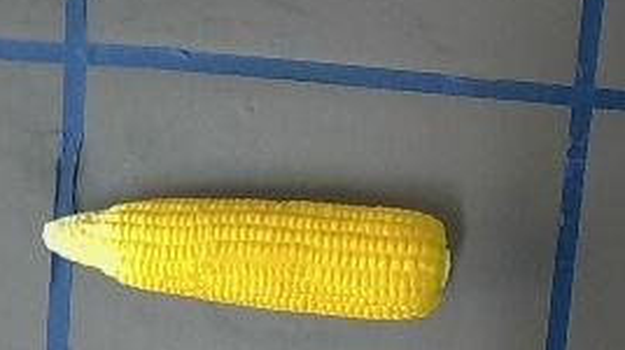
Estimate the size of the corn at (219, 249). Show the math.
Actual size: about 18.5 cm
Edge pixels: (44, 235), (449, 269)
Size in the image = sqrt((449 - 44)^2 + (269 - 235)^2) = 406 px
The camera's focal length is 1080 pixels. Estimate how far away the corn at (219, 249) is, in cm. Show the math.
Depth = focal length * actual size / size in the image = 1080 * 18.5 / 406 = 49.2 cm
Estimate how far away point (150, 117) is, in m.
0.511
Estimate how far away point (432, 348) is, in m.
0.528
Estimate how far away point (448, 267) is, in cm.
52.4
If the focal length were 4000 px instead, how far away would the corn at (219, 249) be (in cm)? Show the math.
Depth = focal length * actual size / size in the image = 4000 * 18.5 / 406 = 182.3 cm
